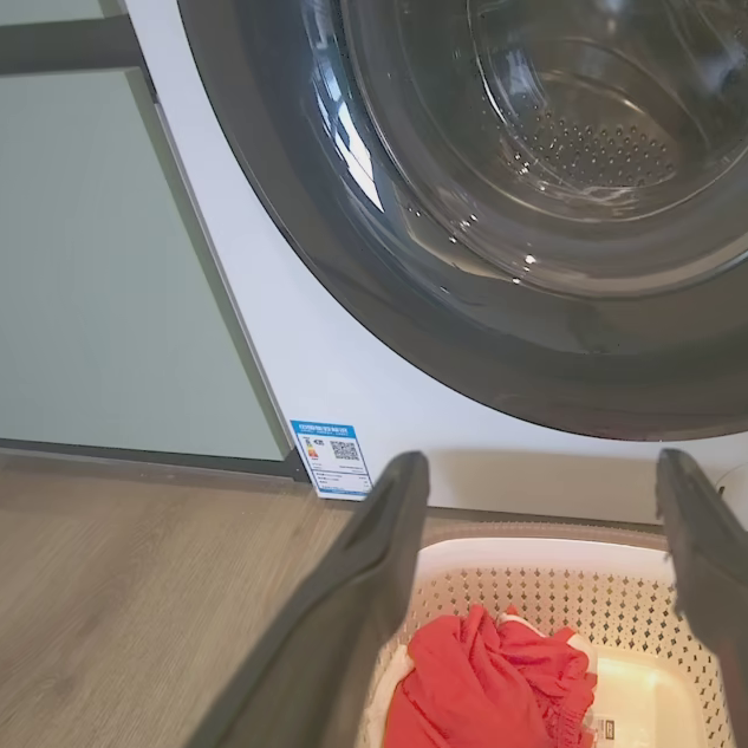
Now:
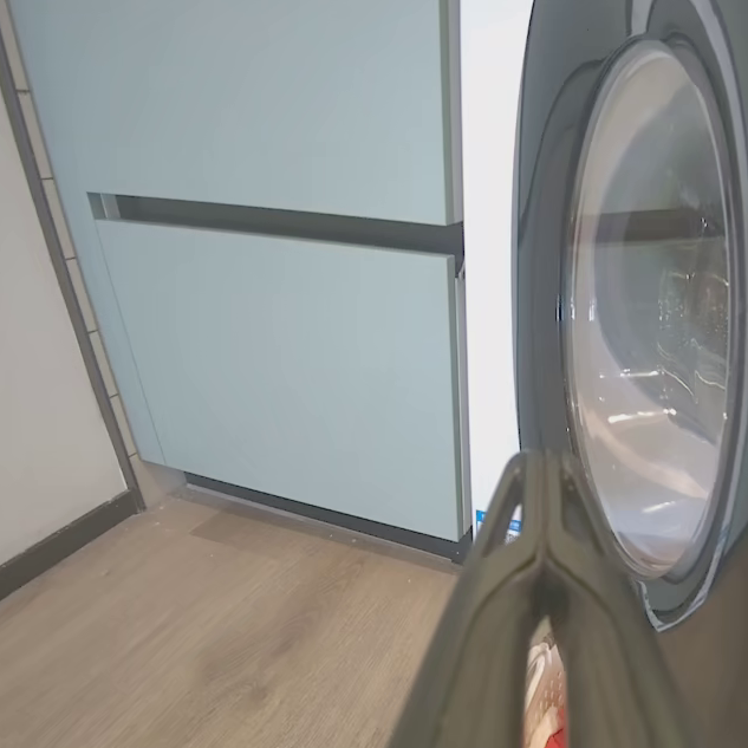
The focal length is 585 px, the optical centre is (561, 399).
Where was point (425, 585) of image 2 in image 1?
[265, 515]
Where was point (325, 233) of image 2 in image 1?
out of view
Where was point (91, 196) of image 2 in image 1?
out of view
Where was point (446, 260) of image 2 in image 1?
[126, 75]
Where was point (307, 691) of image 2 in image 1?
[125, 671]
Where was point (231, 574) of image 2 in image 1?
[19, 547]
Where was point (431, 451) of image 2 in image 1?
[211, 359]
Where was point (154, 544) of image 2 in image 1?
out of view
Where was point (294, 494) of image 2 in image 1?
[69, 438]
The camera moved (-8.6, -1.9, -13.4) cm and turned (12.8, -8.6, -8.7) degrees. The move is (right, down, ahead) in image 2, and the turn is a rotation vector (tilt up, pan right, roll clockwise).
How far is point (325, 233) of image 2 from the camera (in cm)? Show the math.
In image 1: out of view, so can't triangulate
Estimated depth ≈ 63.4 cm
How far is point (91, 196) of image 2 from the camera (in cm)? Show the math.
In image 1: out of view, so can't triangulate
Estimated depth ≈ 72.8 cm
